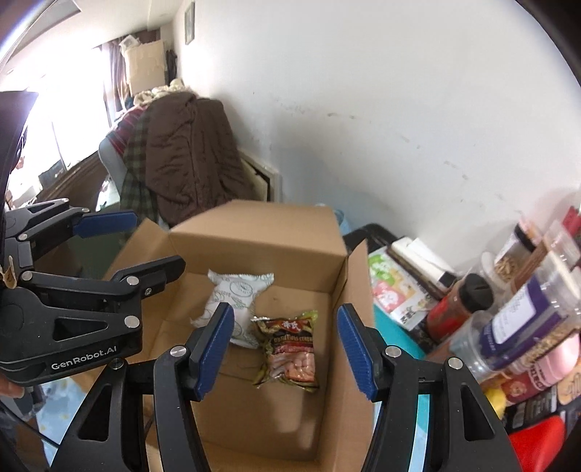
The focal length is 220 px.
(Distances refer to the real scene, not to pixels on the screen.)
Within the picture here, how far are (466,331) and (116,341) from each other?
284 millimetres

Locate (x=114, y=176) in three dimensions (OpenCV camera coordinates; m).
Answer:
(-0.536, -0.222, 0.520)

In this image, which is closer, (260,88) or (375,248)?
(375,248)

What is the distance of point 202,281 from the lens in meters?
0.319

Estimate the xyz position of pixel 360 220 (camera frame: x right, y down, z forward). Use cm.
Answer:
(18.2, -6.9, 52.9)

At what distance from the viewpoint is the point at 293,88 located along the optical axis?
524 millimetres

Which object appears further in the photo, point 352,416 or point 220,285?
point 220,285

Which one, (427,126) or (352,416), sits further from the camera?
(427,126)

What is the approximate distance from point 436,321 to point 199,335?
0.319 metres

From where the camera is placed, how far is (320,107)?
0.480 metres

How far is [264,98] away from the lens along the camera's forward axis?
65.9cm

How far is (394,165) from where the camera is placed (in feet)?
1.251

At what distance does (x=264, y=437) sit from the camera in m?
0.176

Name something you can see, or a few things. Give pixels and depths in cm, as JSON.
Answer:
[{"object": "brown packet", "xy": [290, 354], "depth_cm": 21.1}, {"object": "cardboard box", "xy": [254, 232], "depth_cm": 28.2}]

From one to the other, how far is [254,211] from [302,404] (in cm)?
31.6

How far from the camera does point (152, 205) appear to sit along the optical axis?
60.5 centimetres

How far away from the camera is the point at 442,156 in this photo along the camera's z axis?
0.940 feet

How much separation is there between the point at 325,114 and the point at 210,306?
49.8cm
